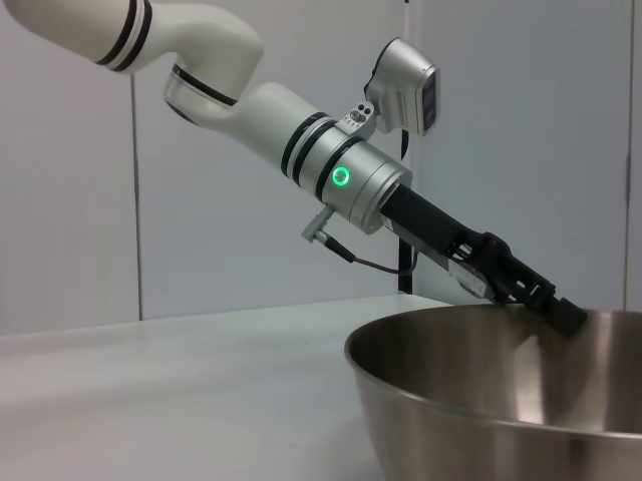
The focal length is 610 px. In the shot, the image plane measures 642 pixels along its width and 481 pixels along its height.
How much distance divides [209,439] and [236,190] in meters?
0.489

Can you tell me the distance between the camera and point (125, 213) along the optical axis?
0.798 m

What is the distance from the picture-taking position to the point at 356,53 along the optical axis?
0.930 meters

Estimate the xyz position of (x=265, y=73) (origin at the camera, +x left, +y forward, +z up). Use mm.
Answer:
(89, 866, 240)

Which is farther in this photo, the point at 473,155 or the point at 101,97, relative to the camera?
the point at 473,155

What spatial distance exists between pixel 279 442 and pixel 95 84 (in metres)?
0.545

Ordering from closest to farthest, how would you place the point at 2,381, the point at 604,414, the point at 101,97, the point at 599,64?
the point at 604,414 < the point at 2,381 < the point at 599,64 < the point at 101,97

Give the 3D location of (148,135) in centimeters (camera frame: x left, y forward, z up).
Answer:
(23.5, 80.2, 14.0)

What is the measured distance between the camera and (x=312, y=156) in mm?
471

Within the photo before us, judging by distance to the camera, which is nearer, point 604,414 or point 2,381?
point 604,414

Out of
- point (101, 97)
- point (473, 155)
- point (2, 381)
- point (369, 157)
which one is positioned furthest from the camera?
point (473, 155)

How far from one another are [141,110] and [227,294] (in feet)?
0.906

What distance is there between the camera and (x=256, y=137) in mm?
488

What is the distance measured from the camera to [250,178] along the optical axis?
2.862 ft

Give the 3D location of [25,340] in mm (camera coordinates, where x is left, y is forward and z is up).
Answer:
(351, 713, -114)

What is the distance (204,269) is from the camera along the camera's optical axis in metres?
0.854

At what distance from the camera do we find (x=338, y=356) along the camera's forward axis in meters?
0.635

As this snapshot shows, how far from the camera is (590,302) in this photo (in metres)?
0.710

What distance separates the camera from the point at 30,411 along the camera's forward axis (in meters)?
0.480

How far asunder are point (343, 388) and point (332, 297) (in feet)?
1.378

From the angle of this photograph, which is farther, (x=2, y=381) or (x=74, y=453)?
(x=2, y=381)

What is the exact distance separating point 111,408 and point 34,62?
0.461 metres

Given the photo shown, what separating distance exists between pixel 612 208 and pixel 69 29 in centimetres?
56.2
